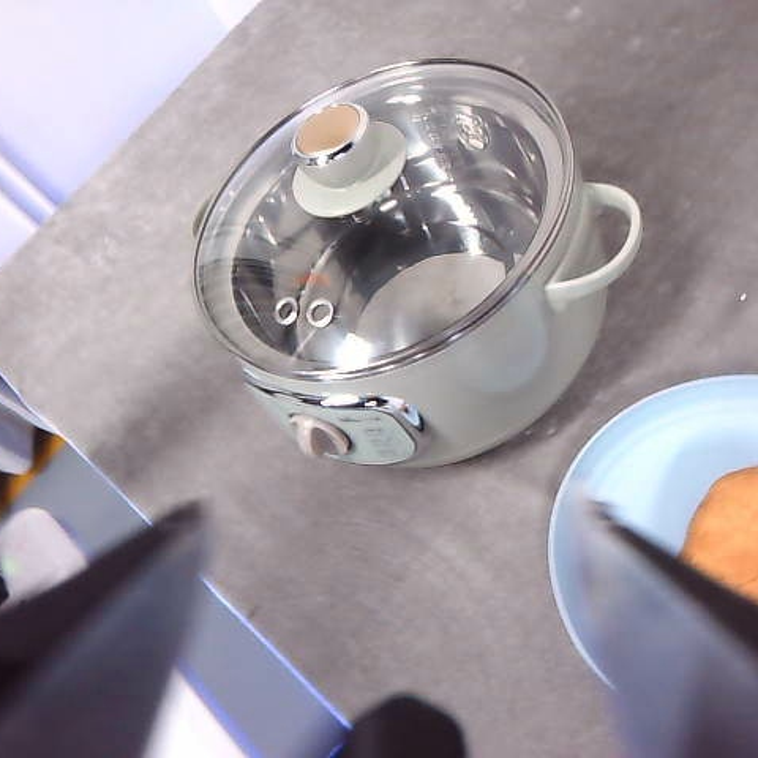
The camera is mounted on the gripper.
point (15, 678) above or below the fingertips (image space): Below
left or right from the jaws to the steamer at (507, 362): Right
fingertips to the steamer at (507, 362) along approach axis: 24.9 centimetres
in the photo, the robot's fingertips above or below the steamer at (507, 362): Below
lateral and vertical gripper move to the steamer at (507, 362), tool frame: Right 6.3 centimetres / down 6.1 centimetres
